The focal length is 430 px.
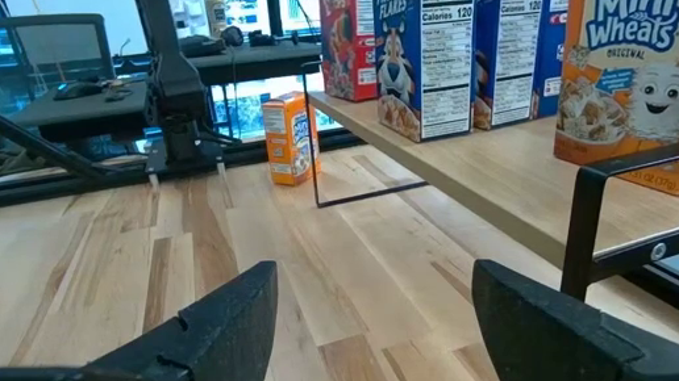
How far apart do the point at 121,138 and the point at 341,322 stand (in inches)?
34.75

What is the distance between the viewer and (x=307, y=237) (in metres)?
0.49

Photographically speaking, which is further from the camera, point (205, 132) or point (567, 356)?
point (205, 132)

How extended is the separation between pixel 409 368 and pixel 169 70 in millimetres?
551

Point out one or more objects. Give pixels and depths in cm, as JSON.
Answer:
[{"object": "lone orange box", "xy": [290, 138], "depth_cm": 61.2}]

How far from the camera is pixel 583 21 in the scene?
21.6 cm

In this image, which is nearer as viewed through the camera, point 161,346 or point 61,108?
point 161,346

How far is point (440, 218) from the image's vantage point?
507 mm

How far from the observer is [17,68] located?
1.61m

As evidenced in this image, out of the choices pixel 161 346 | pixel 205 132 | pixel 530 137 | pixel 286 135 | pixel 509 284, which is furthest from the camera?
pixel 205 132

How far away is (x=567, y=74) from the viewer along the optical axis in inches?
9.09

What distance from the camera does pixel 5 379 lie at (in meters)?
0.04

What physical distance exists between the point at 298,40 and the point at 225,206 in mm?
908

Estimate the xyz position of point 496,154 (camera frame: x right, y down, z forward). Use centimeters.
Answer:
(9.5, -2.2, 26.0)

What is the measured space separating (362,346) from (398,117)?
17.4 centimetres

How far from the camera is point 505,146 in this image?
0.27 m

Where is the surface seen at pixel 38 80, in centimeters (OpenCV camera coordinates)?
(-115.6, -42.2, 163.5)

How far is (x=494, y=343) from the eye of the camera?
0.303ft
